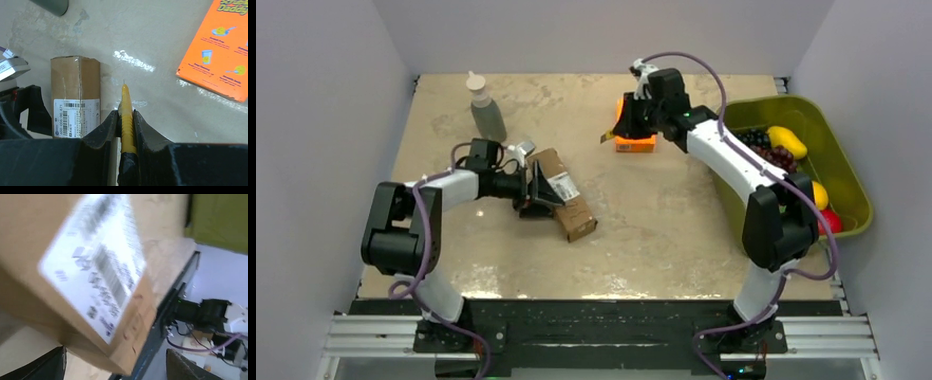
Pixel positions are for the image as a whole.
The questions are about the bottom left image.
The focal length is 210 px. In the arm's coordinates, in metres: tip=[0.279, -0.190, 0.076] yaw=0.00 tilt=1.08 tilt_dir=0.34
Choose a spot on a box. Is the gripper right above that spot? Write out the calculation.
Box: at (58, 248)
Going straight down, the gripper lands at: (114, 350)
Error right in the picture ~ -0.040 m
Error up in the picture ~ 0.078 m
Picture right, in the arm's axes = (cos(yaw), sin(yaw)) = (cos(0.00), sin(0.00)) = (1.000, 0.000)
Picture up, in the arm's axes = (-sin(yaw), cos(yaw)) = (0.000, 1.000)
Move = error right * picture right + error up * picture up = -0.040 * (1.000, 0.000) + 0.078 * (0.000, 1.000) = (-0.040, 0.078) m
Target = tip + move = (0.279, -0.190) + (-0.040, 0.078) = (0.239, -0.112) m
Distance to move = sqrt((-0.040)**2 + 0.078**2) = 0.088 m
Lined up (within 0.02 m)? 0.088 >= 0.02, so no
